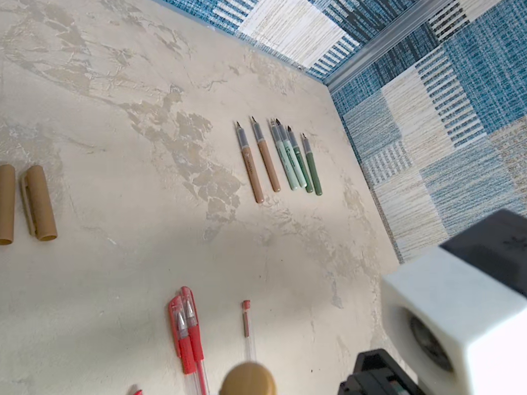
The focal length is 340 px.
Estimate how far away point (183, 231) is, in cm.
36.8
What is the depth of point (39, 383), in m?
0.233
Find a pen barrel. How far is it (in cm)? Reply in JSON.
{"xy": [263, 145], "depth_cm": 53.3}
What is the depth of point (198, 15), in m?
0.589
